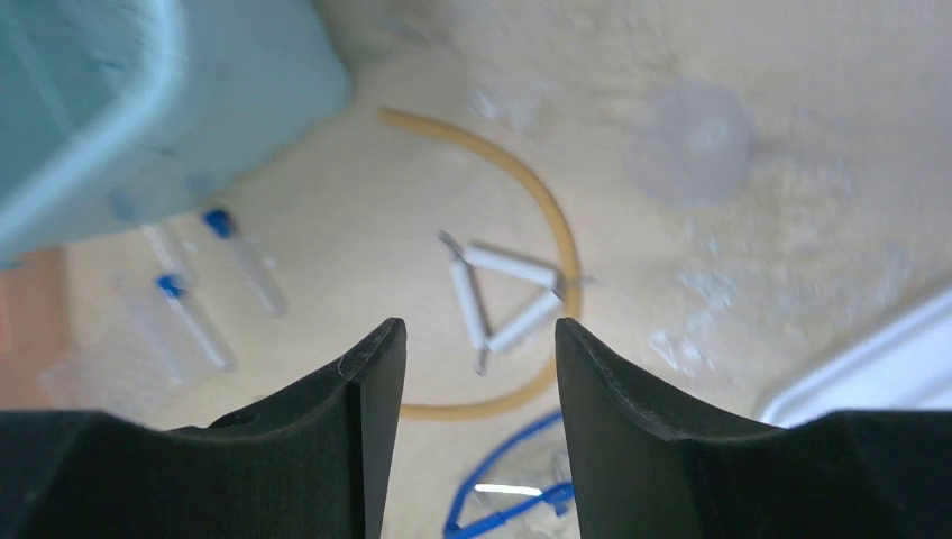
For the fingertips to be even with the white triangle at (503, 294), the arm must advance 9 cm.
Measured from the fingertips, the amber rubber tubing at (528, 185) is 14 cm away.
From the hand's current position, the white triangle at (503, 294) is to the right.
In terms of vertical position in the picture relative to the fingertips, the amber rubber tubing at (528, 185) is further up.
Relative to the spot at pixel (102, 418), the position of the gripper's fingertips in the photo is higher.
